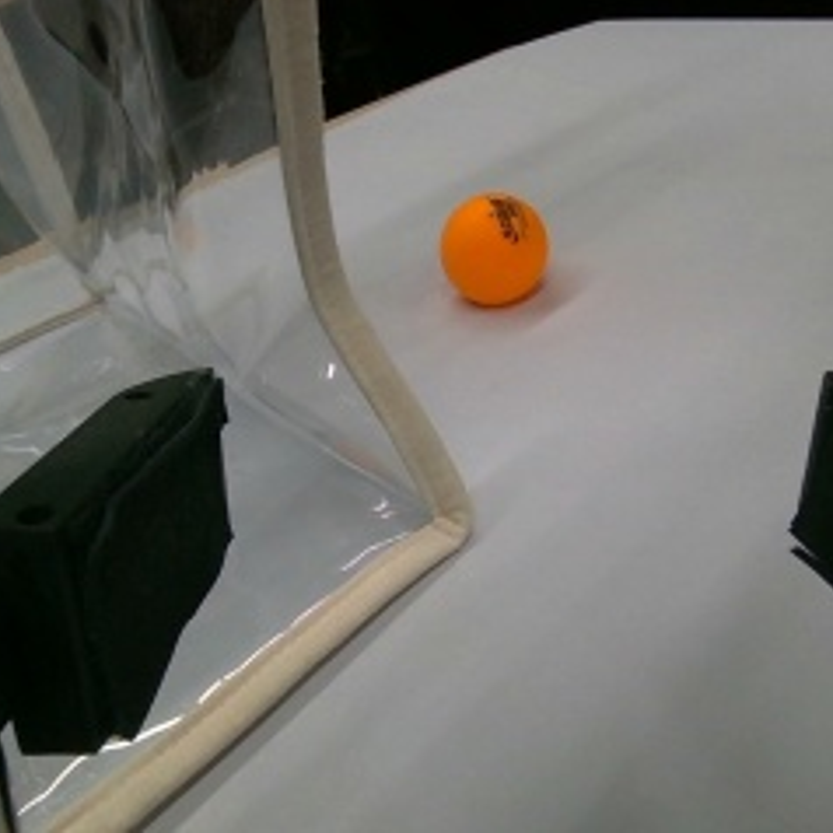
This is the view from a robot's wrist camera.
Input: Can I get the width of the orange ball? Answer in a sentence.
Output: It's about 0.04 m across.
